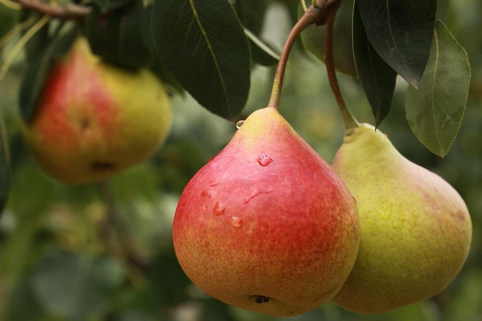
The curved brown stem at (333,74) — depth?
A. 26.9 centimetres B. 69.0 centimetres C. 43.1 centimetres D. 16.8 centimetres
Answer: C
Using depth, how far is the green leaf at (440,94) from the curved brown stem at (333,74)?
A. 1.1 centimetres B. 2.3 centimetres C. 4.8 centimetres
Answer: C
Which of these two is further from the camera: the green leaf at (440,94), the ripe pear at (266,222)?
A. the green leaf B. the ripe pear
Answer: A
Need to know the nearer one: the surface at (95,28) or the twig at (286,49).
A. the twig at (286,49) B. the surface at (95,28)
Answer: A
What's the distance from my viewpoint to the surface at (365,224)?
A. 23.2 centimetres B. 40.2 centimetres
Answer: B
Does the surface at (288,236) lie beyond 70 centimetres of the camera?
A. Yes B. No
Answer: B
